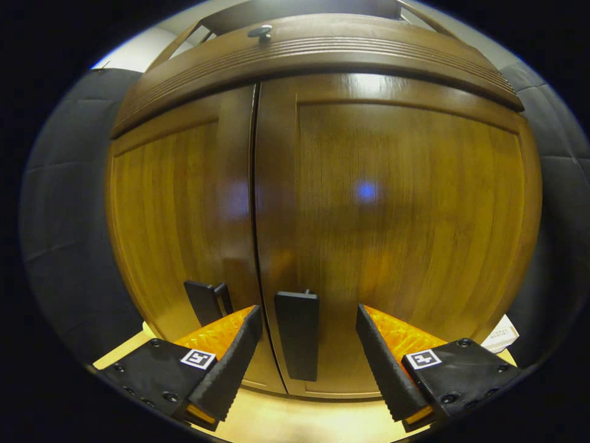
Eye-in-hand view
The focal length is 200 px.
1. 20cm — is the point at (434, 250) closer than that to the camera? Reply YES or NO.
YES.
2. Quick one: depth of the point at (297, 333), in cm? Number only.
13.9
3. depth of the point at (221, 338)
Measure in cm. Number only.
9.2
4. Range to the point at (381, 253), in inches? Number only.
5.2
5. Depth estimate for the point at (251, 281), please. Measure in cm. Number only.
16.3
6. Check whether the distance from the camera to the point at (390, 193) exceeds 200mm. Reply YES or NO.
NO.
